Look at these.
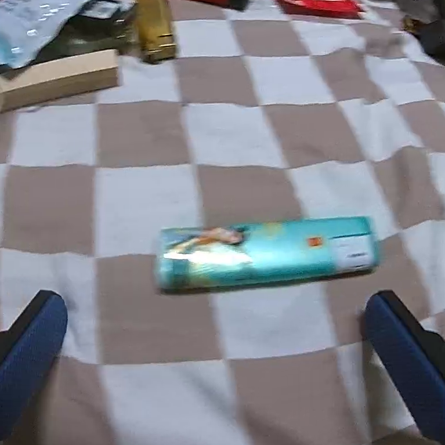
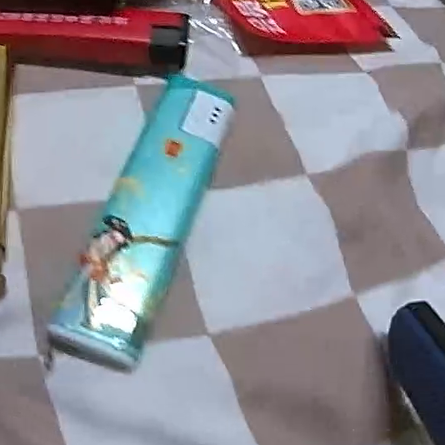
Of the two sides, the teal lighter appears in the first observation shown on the right.
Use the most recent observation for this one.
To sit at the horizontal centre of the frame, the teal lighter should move right.
